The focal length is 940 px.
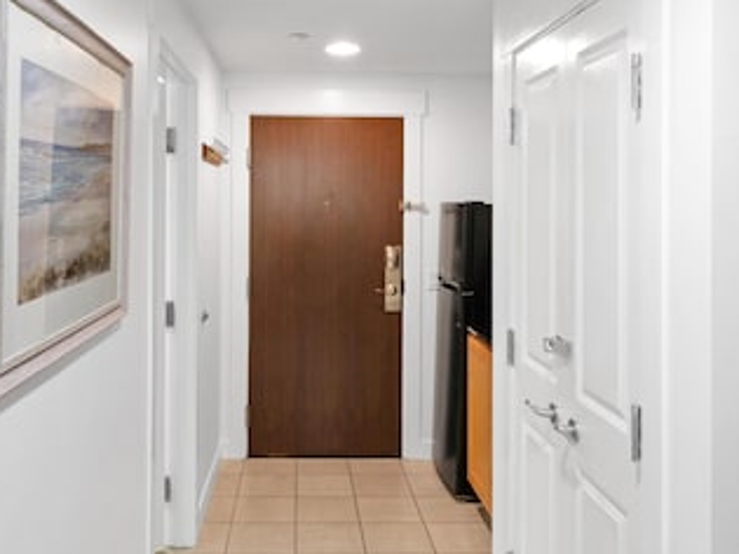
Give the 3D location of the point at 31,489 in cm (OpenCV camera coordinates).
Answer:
(-59, 37, 162)

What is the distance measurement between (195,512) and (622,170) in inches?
107

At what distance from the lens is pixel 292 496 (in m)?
4.89

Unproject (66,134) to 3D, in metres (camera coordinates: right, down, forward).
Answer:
(-0.57, -0.27, 1.72)

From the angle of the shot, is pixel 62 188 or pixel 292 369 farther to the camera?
pixel 292 369

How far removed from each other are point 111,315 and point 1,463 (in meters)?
0.75

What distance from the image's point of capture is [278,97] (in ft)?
17.9

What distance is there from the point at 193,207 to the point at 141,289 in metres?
1.51

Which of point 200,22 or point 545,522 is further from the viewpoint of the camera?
point 200,22

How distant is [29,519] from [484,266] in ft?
11.3

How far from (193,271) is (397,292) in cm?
174

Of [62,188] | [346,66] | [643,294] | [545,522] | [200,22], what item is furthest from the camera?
[346,66]

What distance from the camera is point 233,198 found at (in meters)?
5.48

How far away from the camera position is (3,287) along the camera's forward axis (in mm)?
1402

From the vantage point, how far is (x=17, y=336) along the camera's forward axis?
148cm

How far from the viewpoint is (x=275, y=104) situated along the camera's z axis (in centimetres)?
545

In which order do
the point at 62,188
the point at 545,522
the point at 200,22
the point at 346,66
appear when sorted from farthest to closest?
the point at 346,66 → the point at 200,22 → the point at 545,522 → the point at 62,188

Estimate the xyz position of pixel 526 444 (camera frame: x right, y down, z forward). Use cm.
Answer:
(51, 55, 316)

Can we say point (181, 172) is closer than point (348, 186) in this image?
Yes

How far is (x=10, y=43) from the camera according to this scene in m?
1.39

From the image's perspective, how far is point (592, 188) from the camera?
2.46 m

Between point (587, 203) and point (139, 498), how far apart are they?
4.94ft

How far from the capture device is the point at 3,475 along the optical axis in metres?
1.47
